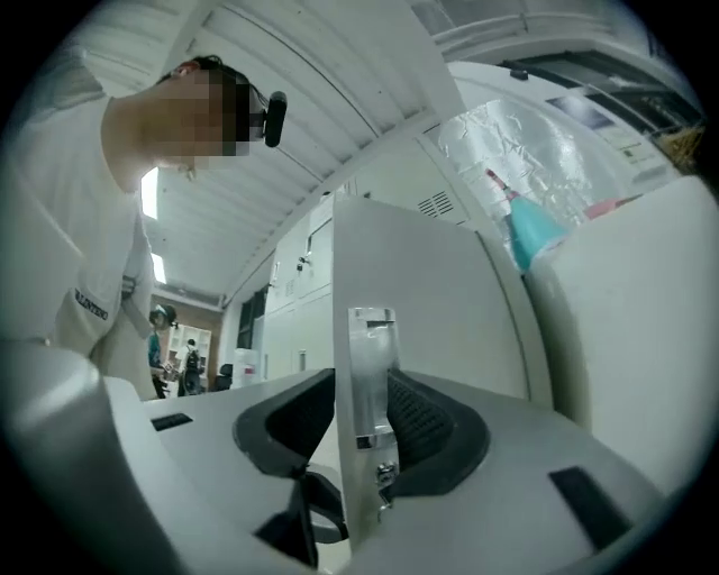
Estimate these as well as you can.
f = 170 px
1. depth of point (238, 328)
Approximately 3.43 m.
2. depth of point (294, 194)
Approximately 1.71 m.
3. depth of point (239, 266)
Approximately 2.80 m.
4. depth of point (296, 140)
Approximately 1.18 m.
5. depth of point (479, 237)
Approximately 0.25 m.
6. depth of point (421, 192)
Approximately 0.37 m.
